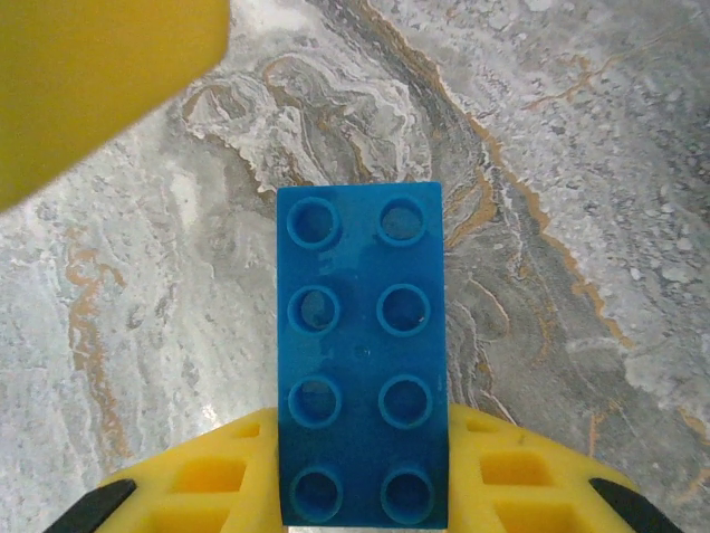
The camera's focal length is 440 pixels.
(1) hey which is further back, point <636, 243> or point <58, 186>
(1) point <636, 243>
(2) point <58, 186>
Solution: (2)
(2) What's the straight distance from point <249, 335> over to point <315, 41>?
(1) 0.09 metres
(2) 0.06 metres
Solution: (1)
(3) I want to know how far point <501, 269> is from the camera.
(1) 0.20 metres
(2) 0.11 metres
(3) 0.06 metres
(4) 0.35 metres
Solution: (2)
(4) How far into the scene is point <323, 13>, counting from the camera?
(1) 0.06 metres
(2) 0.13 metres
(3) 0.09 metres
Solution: (2)
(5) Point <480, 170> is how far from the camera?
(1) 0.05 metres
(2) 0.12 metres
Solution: (2)
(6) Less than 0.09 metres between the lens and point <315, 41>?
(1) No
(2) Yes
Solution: (1)
